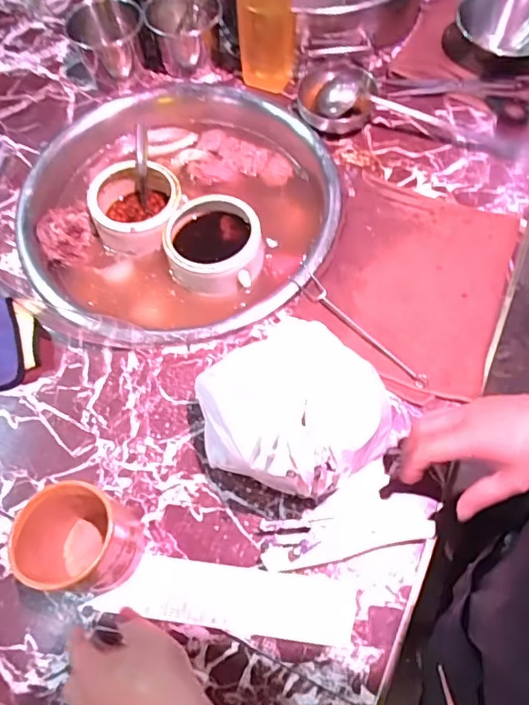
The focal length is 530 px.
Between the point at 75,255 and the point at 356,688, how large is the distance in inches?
24.31

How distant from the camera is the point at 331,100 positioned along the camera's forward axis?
0.746 m

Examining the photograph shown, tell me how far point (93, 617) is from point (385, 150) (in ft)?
2.254

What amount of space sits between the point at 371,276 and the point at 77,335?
1.211 feet

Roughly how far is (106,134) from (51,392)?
42.7cm

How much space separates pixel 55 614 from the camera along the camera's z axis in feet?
1.719

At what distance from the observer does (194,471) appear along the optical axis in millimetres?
576

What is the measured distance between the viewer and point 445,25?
0.860 metres

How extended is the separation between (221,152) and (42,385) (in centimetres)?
44.3

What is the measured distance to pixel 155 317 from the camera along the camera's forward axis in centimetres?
71.3

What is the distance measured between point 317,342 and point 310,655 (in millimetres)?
293

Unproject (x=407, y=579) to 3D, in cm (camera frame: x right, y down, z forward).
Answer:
(14.0, 22.3, 52.1)

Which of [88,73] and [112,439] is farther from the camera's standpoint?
[88,73]

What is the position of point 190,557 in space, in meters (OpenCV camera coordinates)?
(-0.075, 0.209, 0.540)

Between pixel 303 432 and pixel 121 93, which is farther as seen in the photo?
pixel 121 93

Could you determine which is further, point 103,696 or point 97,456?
point 97,456

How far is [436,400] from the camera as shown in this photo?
0.593 metres

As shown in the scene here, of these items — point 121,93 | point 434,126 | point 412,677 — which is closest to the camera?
point 434,126

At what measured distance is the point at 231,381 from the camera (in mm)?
481

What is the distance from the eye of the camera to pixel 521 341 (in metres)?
1.444

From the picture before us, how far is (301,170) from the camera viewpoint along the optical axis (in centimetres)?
77.9

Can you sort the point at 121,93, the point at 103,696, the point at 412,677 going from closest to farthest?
the point at 103,696
the point at 121,93
the point at 412,677

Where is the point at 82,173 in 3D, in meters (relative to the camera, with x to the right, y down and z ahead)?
(-0.280, -0.276, 0.818)
